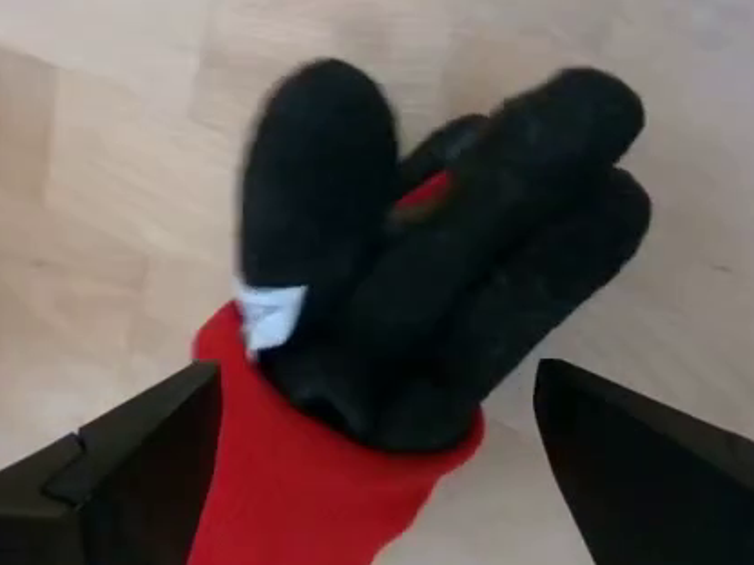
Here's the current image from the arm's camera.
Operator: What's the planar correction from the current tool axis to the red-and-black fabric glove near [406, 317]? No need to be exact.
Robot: Move 6 mm to the right and 11 mm up.
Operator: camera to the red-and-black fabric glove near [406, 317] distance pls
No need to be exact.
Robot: About 109 mm.
